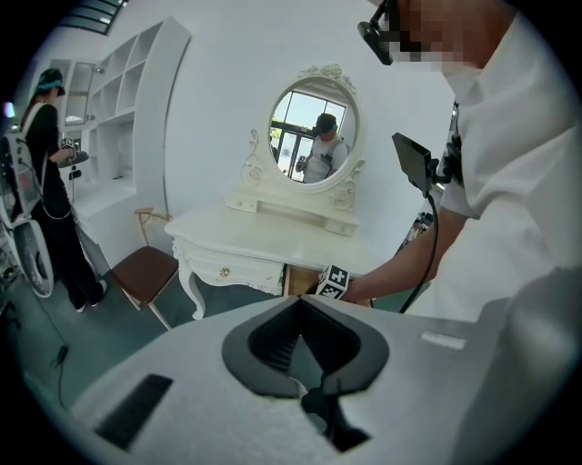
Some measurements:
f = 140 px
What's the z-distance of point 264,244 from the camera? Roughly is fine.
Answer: Somewhere near 513 mm.
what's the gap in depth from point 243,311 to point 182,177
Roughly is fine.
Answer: Point 182,177 is 677 mm farther back.
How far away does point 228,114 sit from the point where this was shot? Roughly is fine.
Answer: About 573 mm.
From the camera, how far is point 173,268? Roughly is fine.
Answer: Approximately 637 mm.
